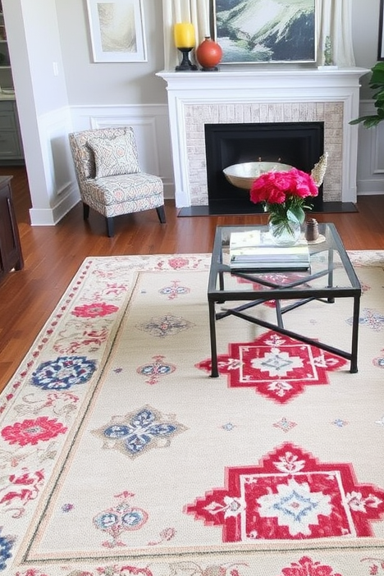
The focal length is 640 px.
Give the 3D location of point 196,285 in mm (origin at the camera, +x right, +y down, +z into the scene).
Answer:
(39, -21, 4057)

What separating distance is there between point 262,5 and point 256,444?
4167 mm

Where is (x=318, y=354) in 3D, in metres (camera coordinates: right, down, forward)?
(0.63, 0.33, 3.11)

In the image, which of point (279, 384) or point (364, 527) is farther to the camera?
point (279, 384)

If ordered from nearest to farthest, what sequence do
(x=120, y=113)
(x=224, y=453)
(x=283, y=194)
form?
(x=224, y=453) < (x=283, y=194) < (x=120, y=113)

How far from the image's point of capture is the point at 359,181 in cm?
584

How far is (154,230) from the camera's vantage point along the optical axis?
17.3ft

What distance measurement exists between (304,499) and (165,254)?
2718 mm

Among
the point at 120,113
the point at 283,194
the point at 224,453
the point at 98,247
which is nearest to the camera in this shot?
the point at 224,453

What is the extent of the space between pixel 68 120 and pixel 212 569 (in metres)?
4.74

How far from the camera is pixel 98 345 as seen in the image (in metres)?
3.42

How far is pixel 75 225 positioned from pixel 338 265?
2983mm

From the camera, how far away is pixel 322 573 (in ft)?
6.26

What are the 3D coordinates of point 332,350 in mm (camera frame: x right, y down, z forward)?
(680, 301, 3008)

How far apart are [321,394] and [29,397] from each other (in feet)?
4.29

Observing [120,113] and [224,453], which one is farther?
[120,113]

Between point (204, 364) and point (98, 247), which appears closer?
point (204, 364)

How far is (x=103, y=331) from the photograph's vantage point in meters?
3.57

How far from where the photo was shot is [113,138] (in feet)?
17.7

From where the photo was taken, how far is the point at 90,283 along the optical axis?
4.24 m

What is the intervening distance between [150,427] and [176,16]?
4002 mm

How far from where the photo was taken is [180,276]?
13.8 ft

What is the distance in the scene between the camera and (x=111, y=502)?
90.0 inches
